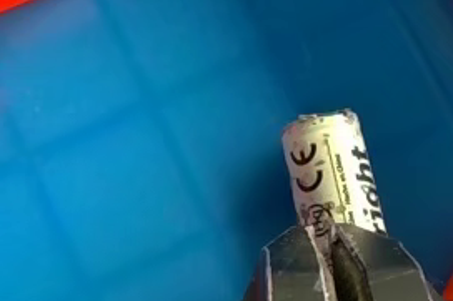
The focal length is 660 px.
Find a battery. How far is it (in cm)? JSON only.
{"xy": [333, 188], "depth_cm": 10.7}
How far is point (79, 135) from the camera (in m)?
0.121
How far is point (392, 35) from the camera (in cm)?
12.7
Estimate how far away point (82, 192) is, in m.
0.119
